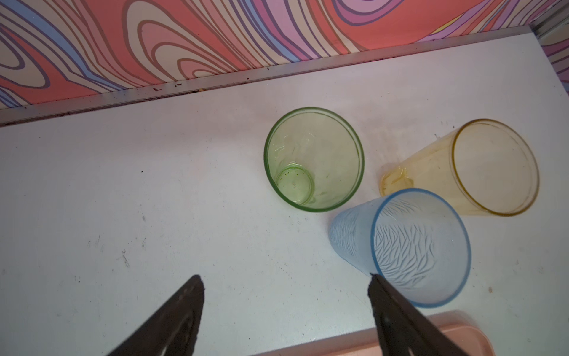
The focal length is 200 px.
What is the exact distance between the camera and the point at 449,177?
0.574ft

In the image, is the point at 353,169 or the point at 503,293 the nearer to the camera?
the point at 353,169

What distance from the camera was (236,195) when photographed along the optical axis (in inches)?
11.33

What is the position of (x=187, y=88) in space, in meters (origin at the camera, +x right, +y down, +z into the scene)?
(-0.165, -0.134, 0.332)

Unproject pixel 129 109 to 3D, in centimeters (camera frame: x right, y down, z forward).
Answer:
(-23.7, -9.3, 30.0)

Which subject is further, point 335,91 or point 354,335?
point 335,91

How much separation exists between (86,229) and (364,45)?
514mm

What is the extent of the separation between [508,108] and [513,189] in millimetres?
295

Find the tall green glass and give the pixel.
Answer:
(314, 159)

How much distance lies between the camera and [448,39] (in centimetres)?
40.4

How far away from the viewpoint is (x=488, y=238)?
1.017ft

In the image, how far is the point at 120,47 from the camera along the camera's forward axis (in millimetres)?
264

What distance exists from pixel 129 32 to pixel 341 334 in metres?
0.45

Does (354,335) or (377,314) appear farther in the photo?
(354,335)

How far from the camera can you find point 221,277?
0.26 meters

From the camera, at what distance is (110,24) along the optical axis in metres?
0.24

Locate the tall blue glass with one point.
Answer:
[422, 246]

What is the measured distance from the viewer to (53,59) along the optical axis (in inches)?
10.04

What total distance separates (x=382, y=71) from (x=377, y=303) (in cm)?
37.8
